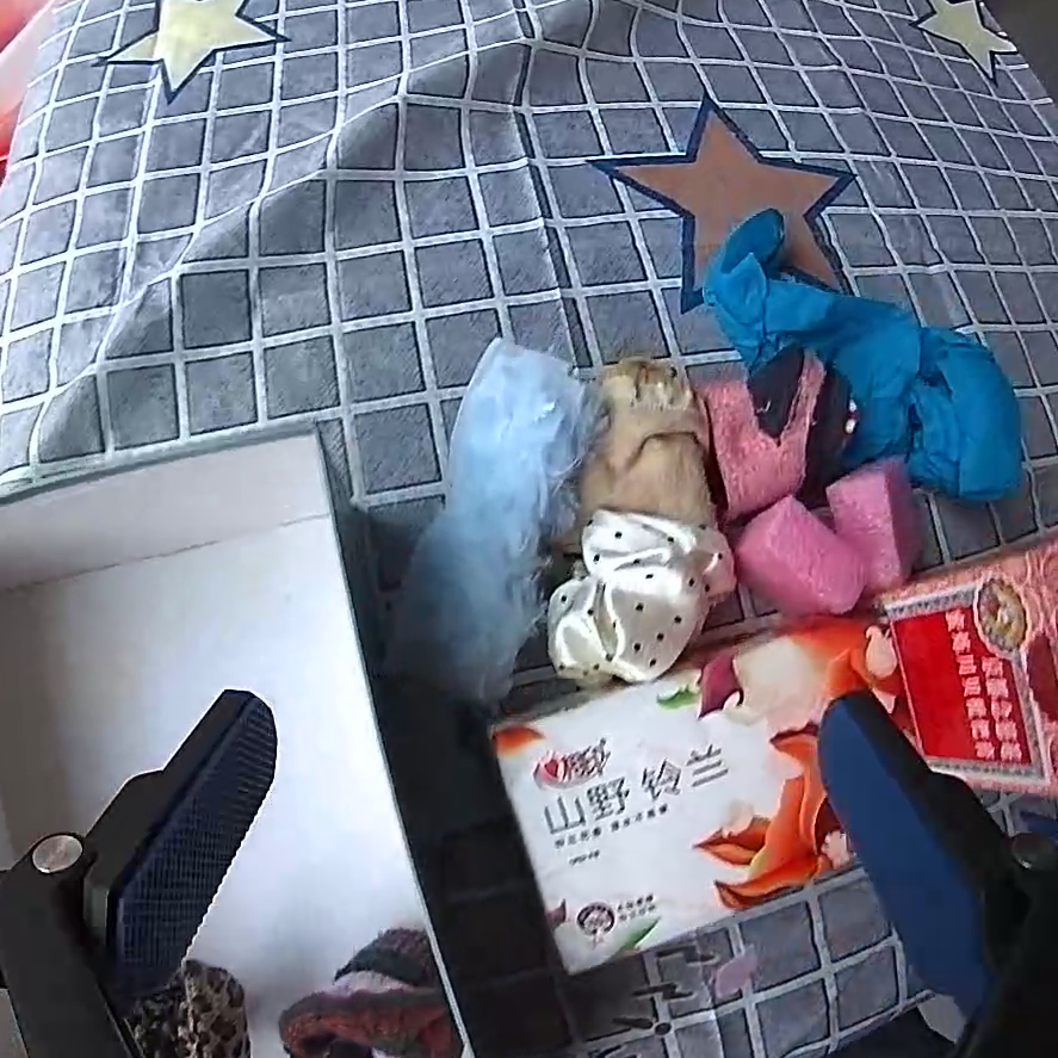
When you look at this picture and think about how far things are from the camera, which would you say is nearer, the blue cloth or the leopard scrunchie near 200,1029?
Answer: leopard scrunchie
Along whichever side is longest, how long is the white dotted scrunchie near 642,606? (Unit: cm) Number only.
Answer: 6.9
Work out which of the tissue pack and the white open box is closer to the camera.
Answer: tissue pack
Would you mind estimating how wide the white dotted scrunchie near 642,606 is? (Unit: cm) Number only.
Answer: 4.9
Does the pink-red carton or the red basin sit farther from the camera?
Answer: red basin
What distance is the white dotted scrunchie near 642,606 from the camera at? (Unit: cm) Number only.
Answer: 25.3
